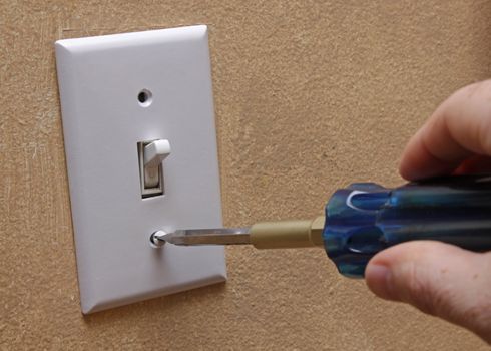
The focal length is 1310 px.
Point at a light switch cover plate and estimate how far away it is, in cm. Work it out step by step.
Pixel: (117, 169)
Edges: (135, 33), (143, 298)
Apparent size = √((143 − 135)² + (298 − 33)²) = 265 px
True size ≈ 11.3 cm
Distance from the camera = focal length × true size / apparent size = 1310 × 11.3 / 265 = 55.9 cm
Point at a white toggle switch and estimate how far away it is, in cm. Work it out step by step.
Pixel: (152, 166)
Edges: (149, 197), (154, 140)
Apparent size = √((154 − 149)² + (197 − 140)²) = 57 px
True size ≈ 2.4 cm
Distance from the camera = focal length × true size / apparent size = 1310 × 2.4 / 57 = 55.2 cm
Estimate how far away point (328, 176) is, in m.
0.642
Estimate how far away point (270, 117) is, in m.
0.614
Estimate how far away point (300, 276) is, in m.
0.636
